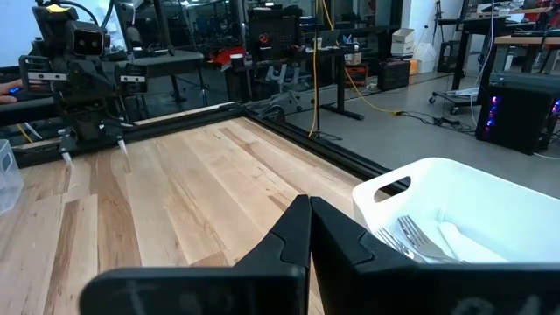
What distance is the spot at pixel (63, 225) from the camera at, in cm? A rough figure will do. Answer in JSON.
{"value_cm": 39}

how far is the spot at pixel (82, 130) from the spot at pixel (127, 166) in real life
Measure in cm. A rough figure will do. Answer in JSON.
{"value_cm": 17}

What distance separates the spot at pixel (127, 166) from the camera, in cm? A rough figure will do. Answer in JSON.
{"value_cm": 55}

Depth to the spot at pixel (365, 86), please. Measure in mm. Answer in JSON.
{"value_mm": 4738}

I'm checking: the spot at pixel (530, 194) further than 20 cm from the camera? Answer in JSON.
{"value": true}

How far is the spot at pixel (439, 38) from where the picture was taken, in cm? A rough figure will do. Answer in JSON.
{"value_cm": 534}

